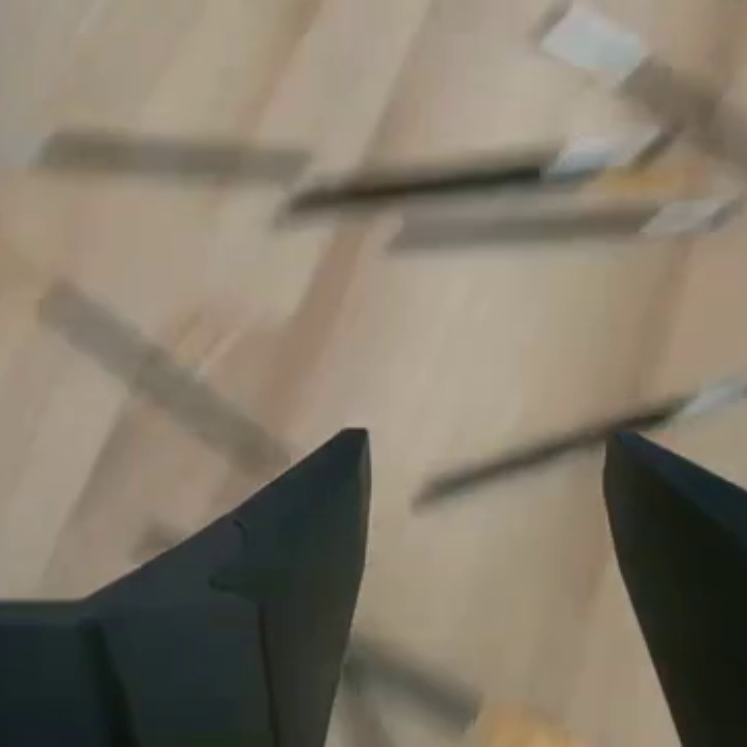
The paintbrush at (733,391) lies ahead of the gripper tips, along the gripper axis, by 15 centimetres.
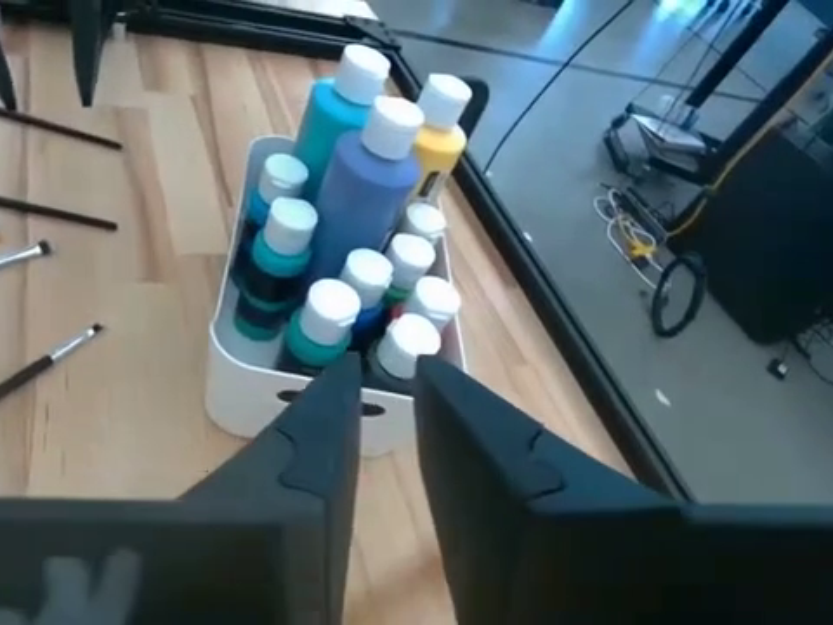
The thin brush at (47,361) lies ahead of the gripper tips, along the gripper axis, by 19 centimetres.
